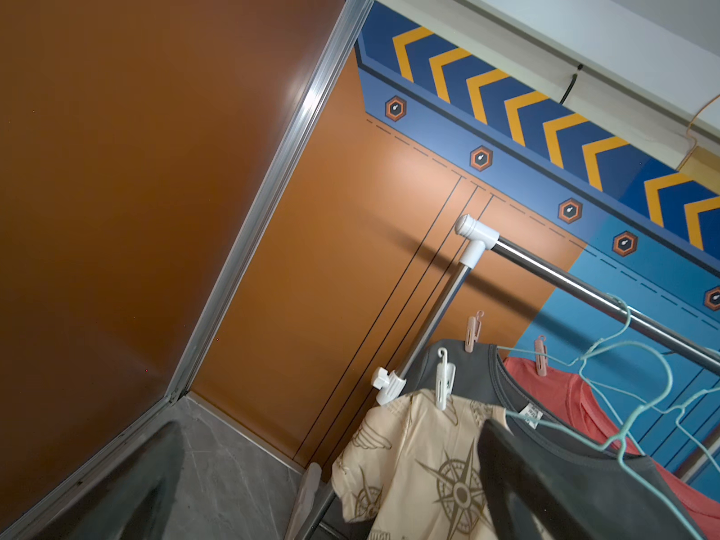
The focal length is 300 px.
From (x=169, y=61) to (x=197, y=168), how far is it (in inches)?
5.59

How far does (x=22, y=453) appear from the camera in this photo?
352 millimetres

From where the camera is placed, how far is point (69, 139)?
226 mm

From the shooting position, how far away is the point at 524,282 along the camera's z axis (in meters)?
0.664

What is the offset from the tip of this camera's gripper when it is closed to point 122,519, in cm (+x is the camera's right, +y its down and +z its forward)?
(-4.5, 0.4, -3.2)

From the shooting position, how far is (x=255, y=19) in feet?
1.173

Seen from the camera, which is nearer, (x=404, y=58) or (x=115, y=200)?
(x=115, y=200)

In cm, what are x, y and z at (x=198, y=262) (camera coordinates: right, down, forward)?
(-30.1, -1.4, 53.5)

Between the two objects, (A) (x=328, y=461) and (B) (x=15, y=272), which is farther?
(A) (x=328, y=461)

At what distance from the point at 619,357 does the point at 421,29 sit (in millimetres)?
742

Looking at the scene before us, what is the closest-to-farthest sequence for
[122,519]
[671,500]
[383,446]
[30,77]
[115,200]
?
1. [122,519]
2. [30,77]
3. [115,200]
4. [671,500]
5. [383,446]

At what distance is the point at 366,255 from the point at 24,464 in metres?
0.615

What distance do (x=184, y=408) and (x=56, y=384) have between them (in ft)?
1.262

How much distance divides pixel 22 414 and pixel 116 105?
0.355 metres

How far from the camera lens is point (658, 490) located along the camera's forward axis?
0.367 metres

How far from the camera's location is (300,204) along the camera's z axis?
2.202 feet

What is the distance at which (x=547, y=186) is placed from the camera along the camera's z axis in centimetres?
63.3

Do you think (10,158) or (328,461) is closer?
(10,158)

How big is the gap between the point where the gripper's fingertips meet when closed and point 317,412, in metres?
0.714

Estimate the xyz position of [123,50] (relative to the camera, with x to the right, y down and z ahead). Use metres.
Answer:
(-0.196, -0.171, 0.231)

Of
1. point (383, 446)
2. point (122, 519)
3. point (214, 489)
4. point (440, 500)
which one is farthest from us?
point (214, 489)

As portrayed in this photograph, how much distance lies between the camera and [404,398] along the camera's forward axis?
1.683 feet

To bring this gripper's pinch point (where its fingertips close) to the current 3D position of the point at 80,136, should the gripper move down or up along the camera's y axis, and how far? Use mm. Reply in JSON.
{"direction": "up", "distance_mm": 155}

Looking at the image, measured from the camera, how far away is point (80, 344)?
1.166 ft

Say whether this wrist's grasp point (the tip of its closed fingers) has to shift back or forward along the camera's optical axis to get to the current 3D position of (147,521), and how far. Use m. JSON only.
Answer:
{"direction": "back", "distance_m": 0.020}

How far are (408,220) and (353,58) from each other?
0.333 meters

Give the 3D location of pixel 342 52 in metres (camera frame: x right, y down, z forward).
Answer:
(-0.038, -0.409, 0.599)
